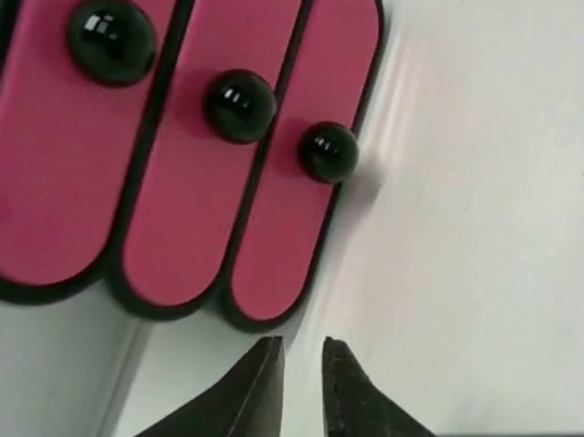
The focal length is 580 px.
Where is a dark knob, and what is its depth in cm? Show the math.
Location: (110, 34)
Endpoints: (67, 40), (155, 40)
Apparent size = 155 - 67 = 88 px
Real size ≈ 2.8 cm
Depth = focal length · real size / apparent size = 580 · 2.8 / 88 = 18.5 cm
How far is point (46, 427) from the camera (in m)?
0.439
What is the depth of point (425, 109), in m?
0.294
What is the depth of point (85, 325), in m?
0.430
